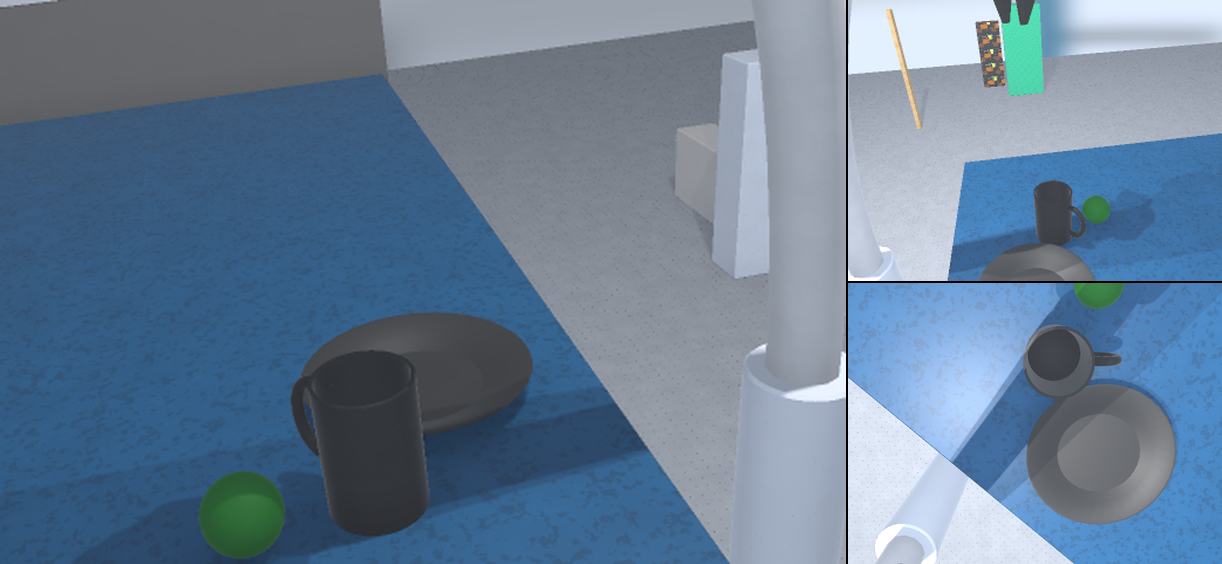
What's the z-distance of the plate at <1101, 454> from the camera? -> The plate at <1101, 454> sits about 51.3cm away.
Tell me the depth offset from the mug at <1062, 361> to the point at <882, 488>. -> Approximately 83.2cm.
So how far away from us is the point at <876, 481> in this picture? -> Somewhere near 130.5cm.
distance from camera to the point at <878, 347>? -> About 47.8cm from the camera.
Report the point-to-point distance between the mug at <1062, 361> and the plate at <1101, 454>. -> Roughly 13.7cm.
Estimate the distance that separates the point at <1144, 331> and the point at <878, 347>. -> Straight line: 33.7cm.
Tell me the distance from the viewpoint to the point at <966, 436>. -> That's 50.9cm.
What's the range from the camera to the point at <967, 423>? -> About 50.5cm from the camera.
